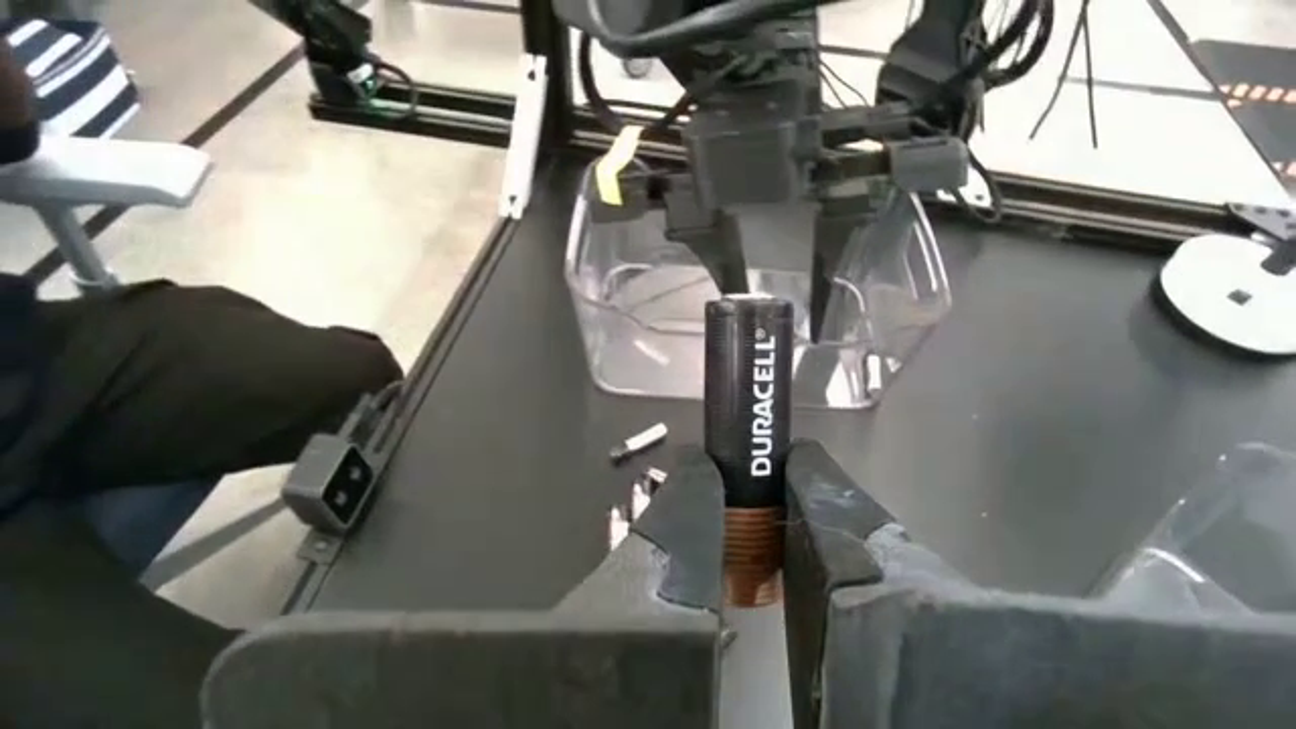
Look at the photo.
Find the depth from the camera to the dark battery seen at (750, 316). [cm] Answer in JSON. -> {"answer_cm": 10.1}
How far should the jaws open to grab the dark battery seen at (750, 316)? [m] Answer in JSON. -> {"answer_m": 0.013}
